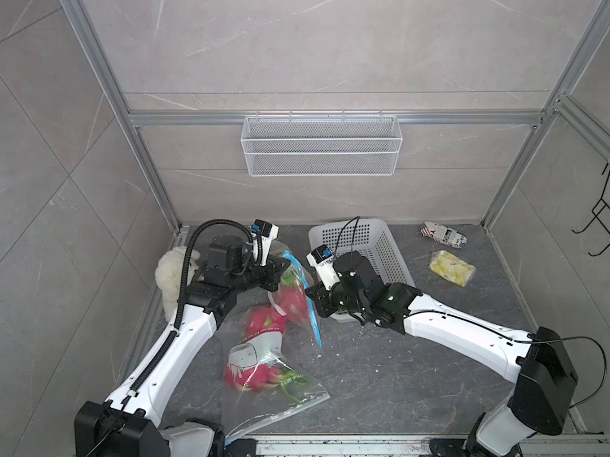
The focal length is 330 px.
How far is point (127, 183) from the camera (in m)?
0.98
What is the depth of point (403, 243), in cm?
116.9
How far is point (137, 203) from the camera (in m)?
1.05
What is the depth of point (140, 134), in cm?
98.3
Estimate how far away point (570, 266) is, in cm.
88.8
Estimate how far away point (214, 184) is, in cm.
113.0
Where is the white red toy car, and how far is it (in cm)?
(443, 234), 115.1 cm
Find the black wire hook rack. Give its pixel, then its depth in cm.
(604, 211), 77.1 cm
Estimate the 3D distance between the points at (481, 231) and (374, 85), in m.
0.71
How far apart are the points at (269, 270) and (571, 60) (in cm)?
92.2
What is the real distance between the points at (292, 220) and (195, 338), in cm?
77.6
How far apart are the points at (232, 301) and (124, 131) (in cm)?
68.7
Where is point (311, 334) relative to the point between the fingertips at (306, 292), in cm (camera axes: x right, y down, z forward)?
1.4, 10.2, 0.6
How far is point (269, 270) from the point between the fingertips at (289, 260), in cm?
10.6
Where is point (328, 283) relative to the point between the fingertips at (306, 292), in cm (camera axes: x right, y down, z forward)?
5.1, -3.2, -9.8
